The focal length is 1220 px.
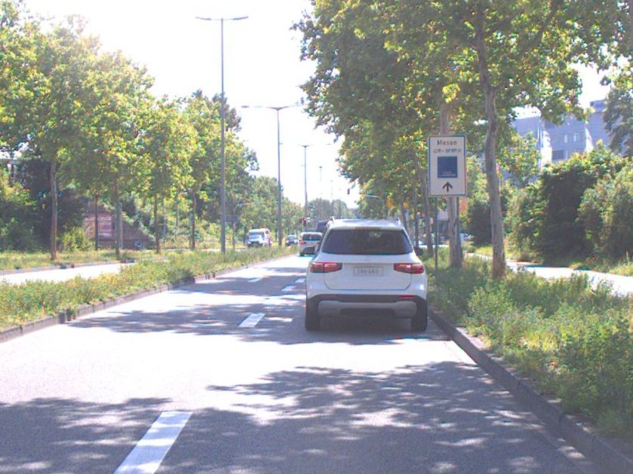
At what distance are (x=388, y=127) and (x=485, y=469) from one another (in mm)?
46769

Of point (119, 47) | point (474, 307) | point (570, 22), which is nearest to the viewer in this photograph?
point (474, 307)

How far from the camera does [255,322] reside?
1935 cm

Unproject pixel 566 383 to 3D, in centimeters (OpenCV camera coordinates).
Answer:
(203, 113, 991)

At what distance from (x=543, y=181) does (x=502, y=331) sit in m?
44.4

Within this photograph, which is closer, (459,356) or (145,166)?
(459,356)

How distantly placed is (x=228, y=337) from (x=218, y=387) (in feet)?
17.1

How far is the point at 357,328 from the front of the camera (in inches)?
715

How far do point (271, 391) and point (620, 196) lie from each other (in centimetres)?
3753

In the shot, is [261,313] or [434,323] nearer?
[434,323]

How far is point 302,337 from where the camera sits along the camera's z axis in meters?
16.6

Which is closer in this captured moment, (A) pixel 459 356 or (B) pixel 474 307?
(A) pixel 459 356

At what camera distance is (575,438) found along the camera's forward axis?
8820 mm

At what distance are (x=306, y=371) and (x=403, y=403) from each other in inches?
89.9

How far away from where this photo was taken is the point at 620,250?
1874 inches

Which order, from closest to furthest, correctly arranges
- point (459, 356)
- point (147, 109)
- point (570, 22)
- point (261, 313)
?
point (459, 356)
point (261, 313)
point (570, 22)
point (147, 109)

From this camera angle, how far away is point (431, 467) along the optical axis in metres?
7.81

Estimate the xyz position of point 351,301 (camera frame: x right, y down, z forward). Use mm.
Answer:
(496, 861, 17209)

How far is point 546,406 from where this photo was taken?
10125mm

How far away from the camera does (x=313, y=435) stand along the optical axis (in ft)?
29.1

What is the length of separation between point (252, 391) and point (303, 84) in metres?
31.3

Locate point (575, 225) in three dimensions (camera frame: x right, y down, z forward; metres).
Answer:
(12.23, -0.49, 57.51)

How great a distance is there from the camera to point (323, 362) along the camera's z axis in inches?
537
